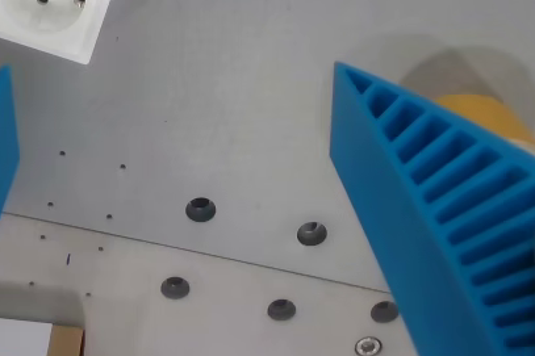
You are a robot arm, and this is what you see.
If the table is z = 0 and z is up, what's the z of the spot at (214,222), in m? Around 0.000 m.
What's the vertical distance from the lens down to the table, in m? Around 0.398 m.
